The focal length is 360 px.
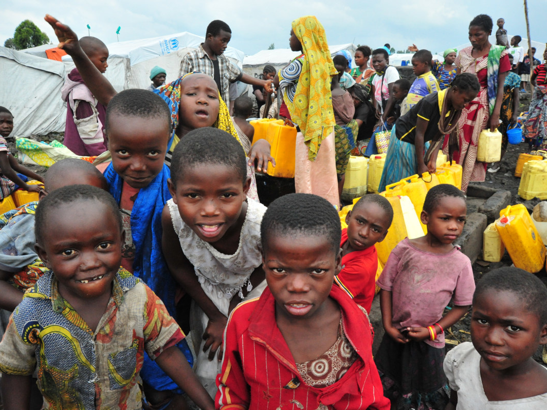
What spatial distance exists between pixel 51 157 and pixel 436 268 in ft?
11.3

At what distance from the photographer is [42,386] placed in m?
1.30

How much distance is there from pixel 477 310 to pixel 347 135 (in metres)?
3.71

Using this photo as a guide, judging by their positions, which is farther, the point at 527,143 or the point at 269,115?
the point at 527,143

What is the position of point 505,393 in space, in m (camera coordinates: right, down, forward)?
(0.96, 0.78, 1.52)

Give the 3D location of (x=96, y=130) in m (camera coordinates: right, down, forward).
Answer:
(-1.80, -0.75, 3.63)

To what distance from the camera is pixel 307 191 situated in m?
4.33

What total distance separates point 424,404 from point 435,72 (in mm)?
9523

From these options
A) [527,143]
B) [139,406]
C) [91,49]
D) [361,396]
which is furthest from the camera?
[527,143]

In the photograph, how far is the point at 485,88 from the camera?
5.38 m

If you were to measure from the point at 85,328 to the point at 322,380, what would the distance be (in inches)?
34.0

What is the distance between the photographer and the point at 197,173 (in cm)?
146

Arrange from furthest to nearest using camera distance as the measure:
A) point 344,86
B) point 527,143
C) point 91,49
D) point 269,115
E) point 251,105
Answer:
point 527,143
point 269,115
point 344,86
point 251,105
point 91,49

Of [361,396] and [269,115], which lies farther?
[269,115]

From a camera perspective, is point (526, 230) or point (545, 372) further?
point (526, 230)

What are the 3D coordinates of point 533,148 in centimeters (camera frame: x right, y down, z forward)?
(632, -137, 896)

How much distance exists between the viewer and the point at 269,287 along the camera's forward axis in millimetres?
1311

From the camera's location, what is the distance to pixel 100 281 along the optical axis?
1.24m

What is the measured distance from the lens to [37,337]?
1242mm

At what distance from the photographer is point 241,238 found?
1691mm

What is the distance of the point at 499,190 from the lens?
533 centimetres

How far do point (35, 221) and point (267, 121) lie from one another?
13.5 feet

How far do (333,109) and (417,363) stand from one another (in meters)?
3.50
